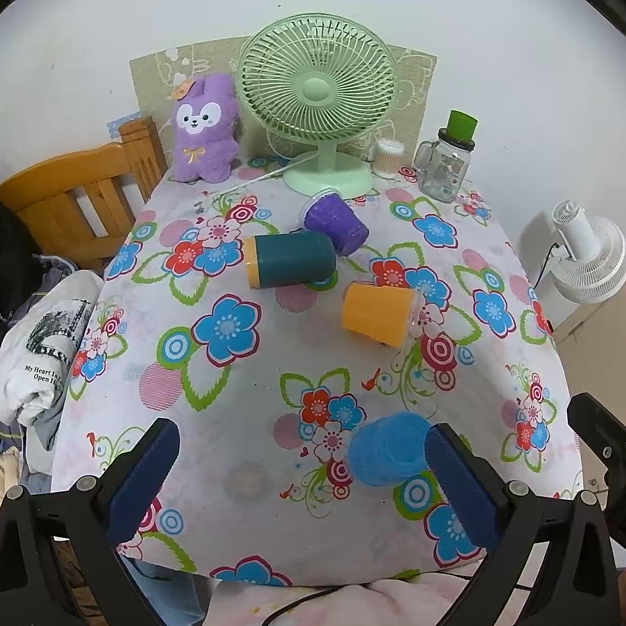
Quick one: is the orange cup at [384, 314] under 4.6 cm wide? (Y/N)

N.

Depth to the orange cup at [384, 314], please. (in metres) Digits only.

0.297

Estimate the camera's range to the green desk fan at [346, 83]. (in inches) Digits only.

10.5

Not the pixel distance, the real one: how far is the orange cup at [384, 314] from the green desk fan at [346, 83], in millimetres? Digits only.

295

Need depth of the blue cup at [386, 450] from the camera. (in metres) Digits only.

0.208

